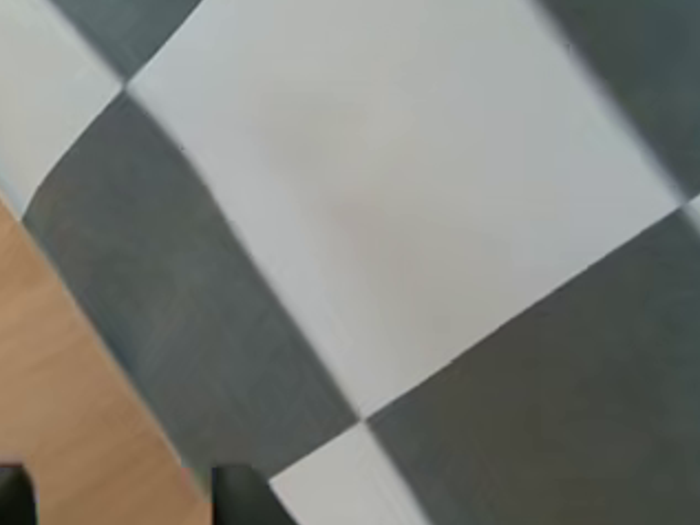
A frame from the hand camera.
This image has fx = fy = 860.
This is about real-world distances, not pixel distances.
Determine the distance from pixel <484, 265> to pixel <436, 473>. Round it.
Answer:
9 centimeters.
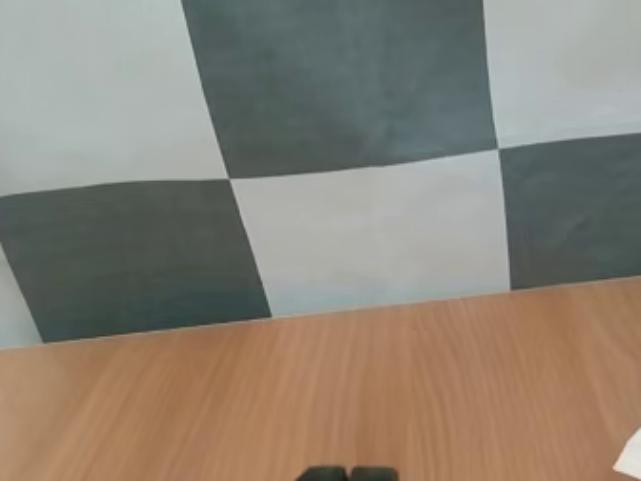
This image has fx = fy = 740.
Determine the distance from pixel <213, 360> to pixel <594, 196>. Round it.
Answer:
24 centimeters.
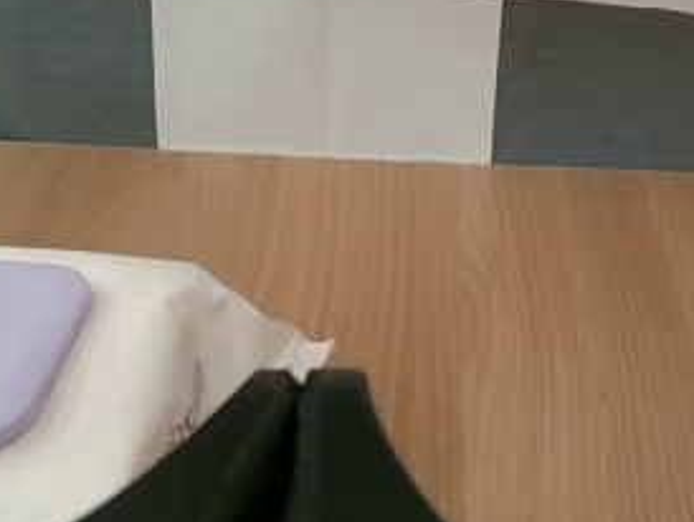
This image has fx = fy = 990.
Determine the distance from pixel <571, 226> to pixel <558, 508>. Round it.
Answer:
15 centimeters.
